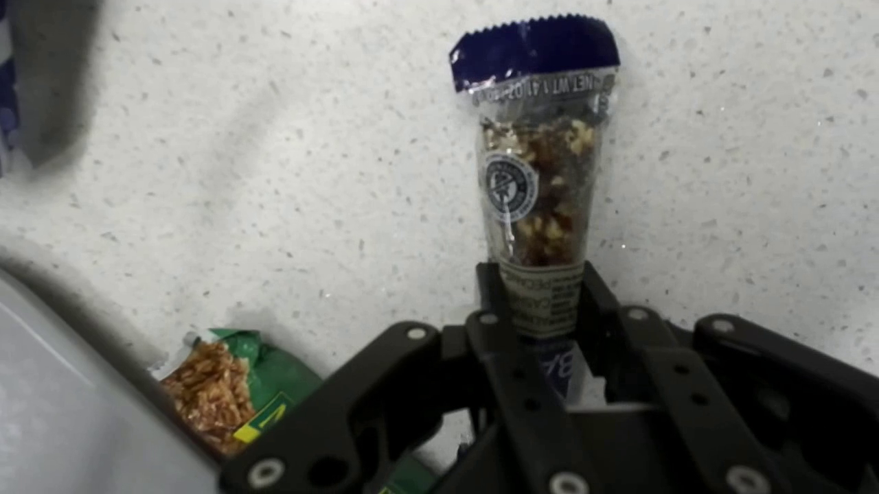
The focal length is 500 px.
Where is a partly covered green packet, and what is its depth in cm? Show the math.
Location: (237, 395)
Endpoints: (187, 422), (269, 345)
Size in pixels = √((269 − 187)² + (422 − 345)²) = 112 px
True size ≈ 4.0 cm
Distance = focal length × true size / size in pixels = 500 × 4.0 / 112 = 17.9 cm
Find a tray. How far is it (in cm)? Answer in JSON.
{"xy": [71, 405], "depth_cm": 21.0}
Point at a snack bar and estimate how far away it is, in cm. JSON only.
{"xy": [540, 193], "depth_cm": 13.6}
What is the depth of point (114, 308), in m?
0.193
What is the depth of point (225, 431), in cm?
17.8
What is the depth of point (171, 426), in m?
0.191
